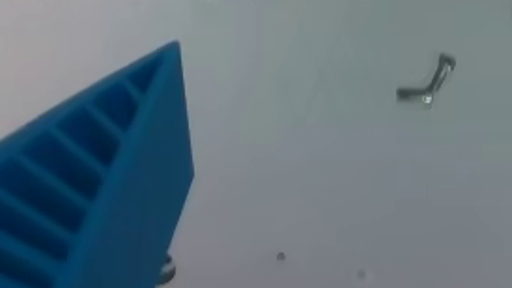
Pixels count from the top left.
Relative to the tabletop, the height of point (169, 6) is 0 millimetres.
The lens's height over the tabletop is 428 millimetres.
